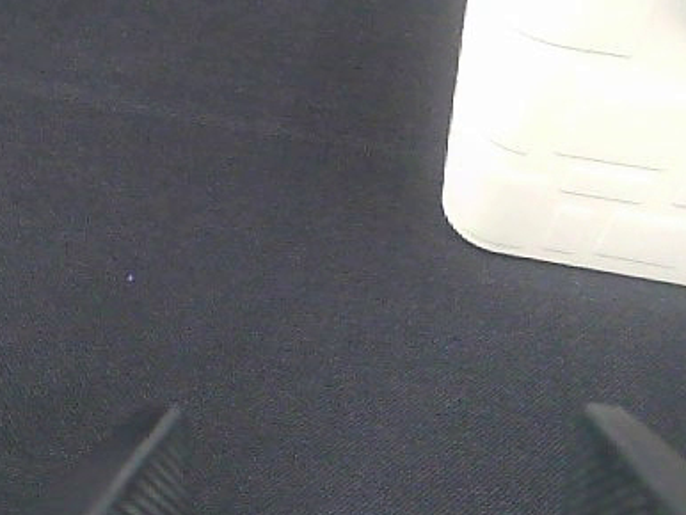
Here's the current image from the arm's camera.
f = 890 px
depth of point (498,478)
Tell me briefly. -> 374mm from the camera.
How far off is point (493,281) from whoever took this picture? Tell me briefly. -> 436mm from the camera.
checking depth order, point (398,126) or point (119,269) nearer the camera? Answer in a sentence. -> It's point (119,269).
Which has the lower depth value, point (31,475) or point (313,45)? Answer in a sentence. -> Point (31,475) is closer to the camera.
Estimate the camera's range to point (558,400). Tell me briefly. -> Estimated at 399mm.
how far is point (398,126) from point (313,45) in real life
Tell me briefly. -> Roughly 81mm.
